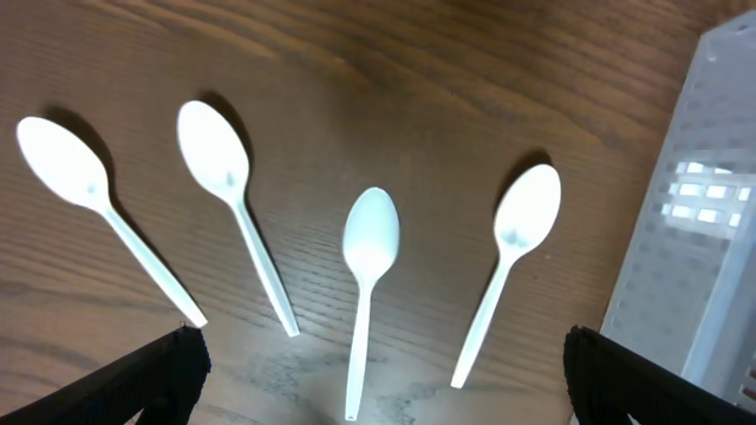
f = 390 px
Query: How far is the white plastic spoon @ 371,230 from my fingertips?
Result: 16.4 centimetres
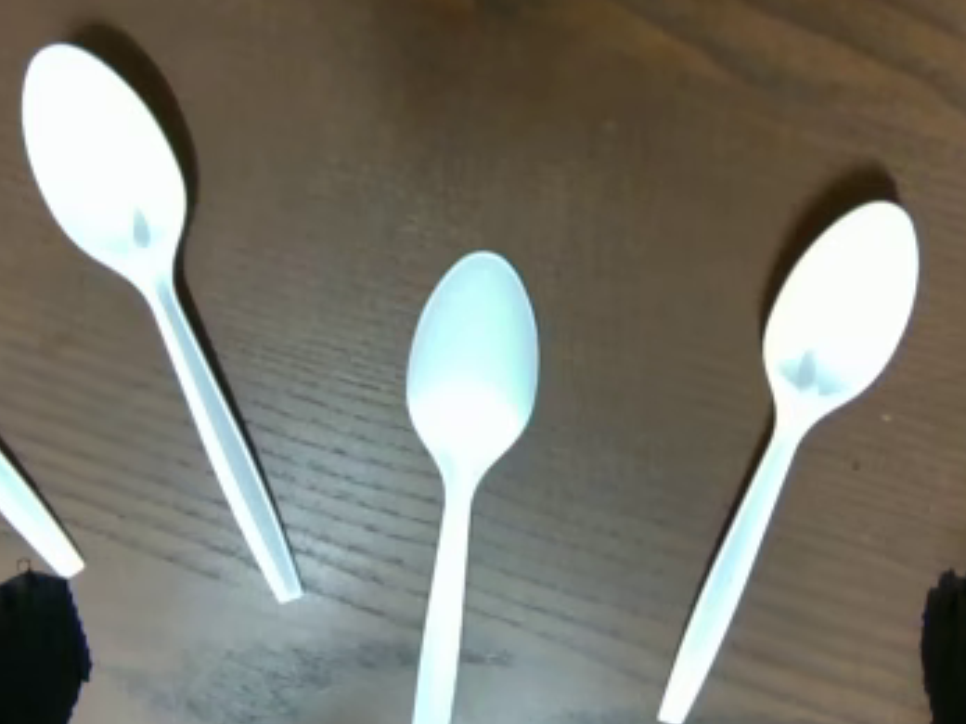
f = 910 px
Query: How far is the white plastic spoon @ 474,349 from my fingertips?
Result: 16.5 centimetres
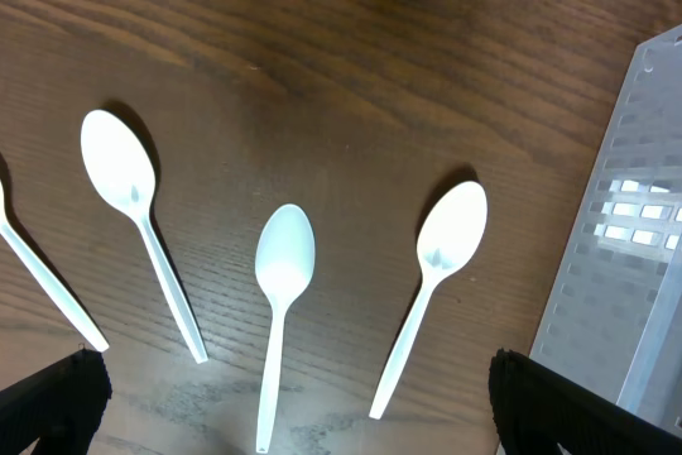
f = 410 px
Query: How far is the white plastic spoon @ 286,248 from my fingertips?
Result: 16.5 centimetres
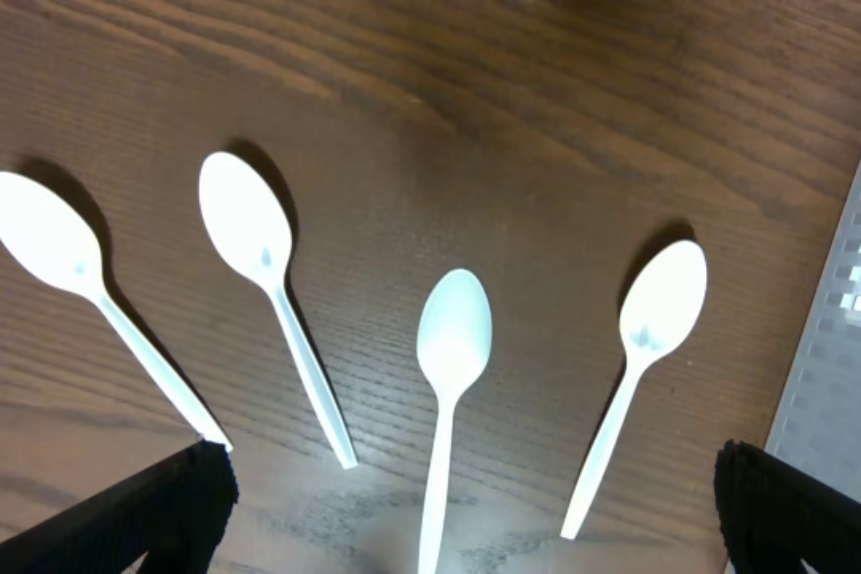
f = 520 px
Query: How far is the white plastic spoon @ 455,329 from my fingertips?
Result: 16.6 centimetres
